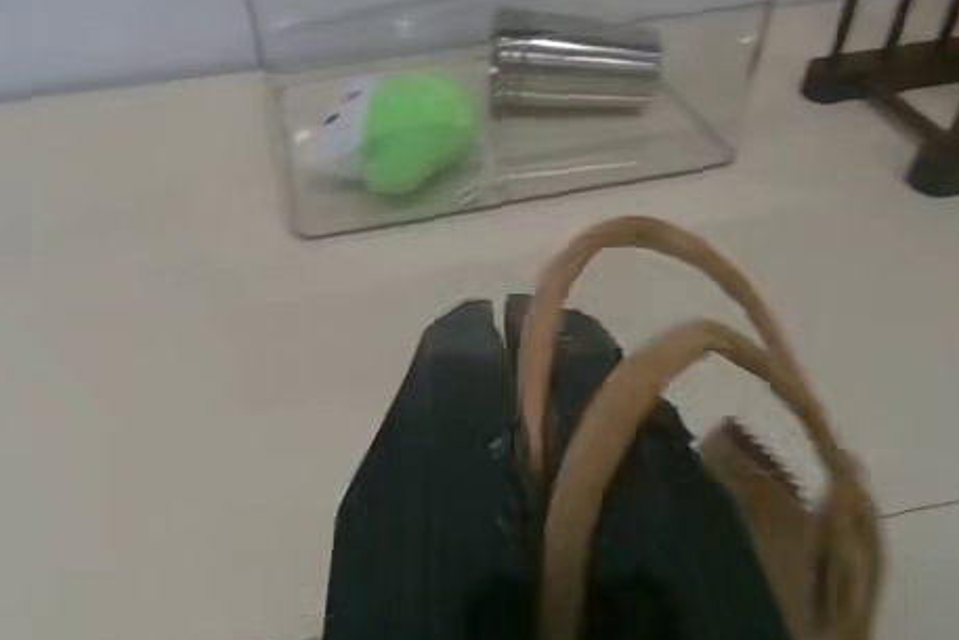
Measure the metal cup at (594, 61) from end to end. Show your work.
True size ≈ 9.3 cm
Edges: (492, 61), (659, 61)
Size in the image = 659 - 492 = 167 px
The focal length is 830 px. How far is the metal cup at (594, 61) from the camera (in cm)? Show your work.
Depth = focal length · true size / size in the image = 830 · 9.3 / 167 = 46.2 cm
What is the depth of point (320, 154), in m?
0.414
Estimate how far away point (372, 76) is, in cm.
43.5
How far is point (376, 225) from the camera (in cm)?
40.8
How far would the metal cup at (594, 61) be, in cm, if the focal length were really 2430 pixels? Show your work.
Depth = focal length · true size / size in the image = 2430 · 9.3 / 167 = 135.3 cm
